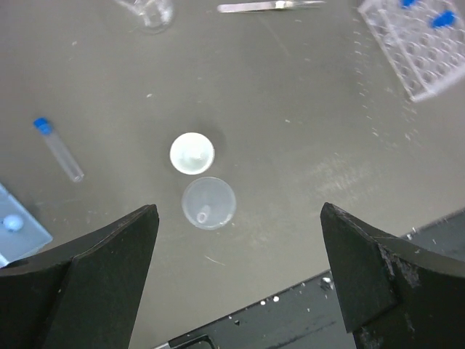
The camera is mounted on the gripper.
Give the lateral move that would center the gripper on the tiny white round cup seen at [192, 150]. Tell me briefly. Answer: Approximately 5.0 cm left.
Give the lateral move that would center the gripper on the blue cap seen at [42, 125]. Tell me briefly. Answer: Approximately 23.1 cm left.
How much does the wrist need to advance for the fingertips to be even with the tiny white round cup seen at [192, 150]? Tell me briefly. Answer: Approximately 13.8 cm.
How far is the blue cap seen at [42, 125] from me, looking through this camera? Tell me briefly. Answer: About 33.1 cm.
